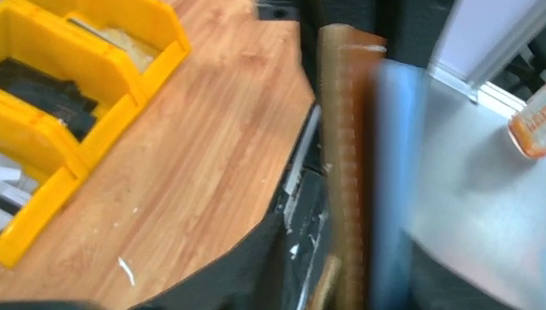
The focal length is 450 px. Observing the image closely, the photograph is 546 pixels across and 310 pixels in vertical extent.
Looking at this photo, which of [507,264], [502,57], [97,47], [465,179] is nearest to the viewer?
[97,47]

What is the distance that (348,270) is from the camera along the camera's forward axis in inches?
3.42

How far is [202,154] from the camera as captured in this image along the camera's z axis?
23.81 inches

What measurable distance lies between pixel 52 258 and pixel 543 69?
7.904 ft

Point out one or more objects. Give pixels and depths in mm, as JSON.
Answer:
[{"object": "brown holder", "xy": [341, 146], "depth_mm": 86}, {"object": "card", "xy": [395, 168], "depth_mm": 86}]

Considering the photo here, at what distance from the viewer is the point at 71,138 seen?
0.491 metres

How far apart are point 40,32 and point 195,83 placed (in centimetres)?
19.6

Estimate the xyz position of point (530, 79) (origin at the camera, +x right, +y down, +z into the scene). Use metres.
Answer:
(1.426, -0.422, 2.332)

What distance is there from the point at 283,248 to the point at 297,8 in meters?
0.102

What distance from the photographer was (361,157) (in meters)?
0.087

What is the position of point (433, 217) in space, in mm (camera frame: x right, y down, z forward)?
(248, 96, 671)

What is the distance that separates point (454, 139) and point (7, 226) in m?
0.676

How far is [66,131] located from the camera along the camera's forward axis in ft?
1.593

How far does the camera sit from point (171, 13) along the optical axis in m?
0.624

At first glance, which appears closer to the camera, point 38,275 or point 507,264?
point 38,275

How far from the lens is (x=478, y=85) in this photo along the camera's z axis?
35.01 inches

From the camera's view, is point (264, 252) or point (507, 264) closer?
point (264, 252)

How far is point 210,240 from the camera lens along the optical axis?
0.543m
